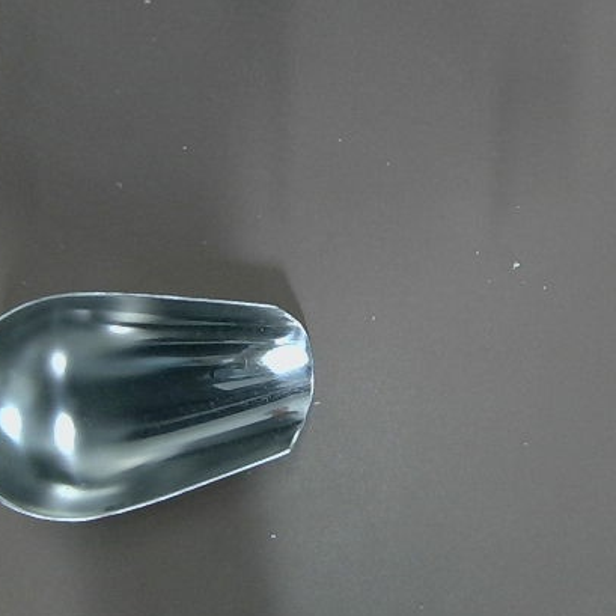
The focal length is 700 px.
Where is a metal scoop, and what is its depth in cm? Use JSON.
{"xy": [97, 404], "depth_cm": 30.5}
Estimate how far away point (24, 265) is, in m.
0.319
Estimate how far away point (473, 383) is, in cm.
33.4
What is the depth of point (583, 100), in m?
0.314
